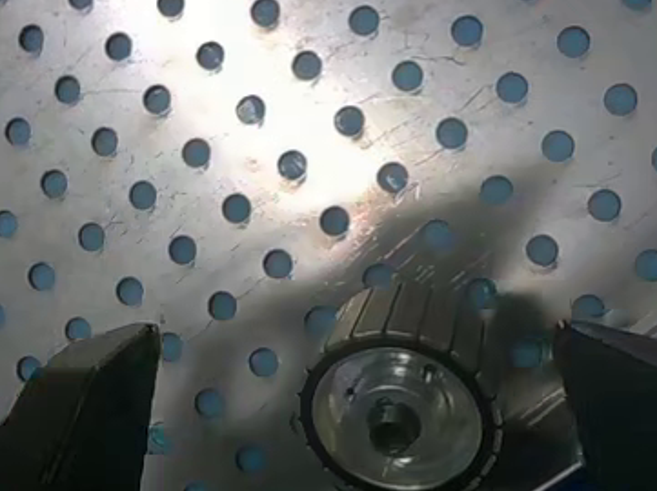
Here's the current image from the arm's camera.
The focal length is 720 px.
Prompt: Distance of the surface at (x=565, y=195) from the lens in inches? Reply in plain English.
Response: The camera is separated from the surface at (x=565, y=195) by 5.5 in.

Prompt: What distance is the surface at (x=273, y=328) from the camera at in inches? Reply in plain English.
Response: From the viewpoint of this photo, the surface at (x=273, y=328) is 5.7 in away.

Prompt: If you measured straight from the surface at (x=455, y=290) to the surface at (x=212, y=364) with a ruler, what would you get in inches? Reply in plain English.
Response: Going straight from the surface at (x=455, y=290) to the surface at (x=212, y=364) covers 2.1 in.

